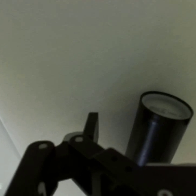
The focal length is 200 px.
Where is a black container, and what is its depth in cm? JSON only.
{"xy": [156, 136], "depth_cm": 14.8}
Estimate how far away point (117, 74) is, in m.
0.15
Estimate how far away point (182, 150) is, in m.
0.22
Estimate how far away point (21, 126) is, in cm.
15.2
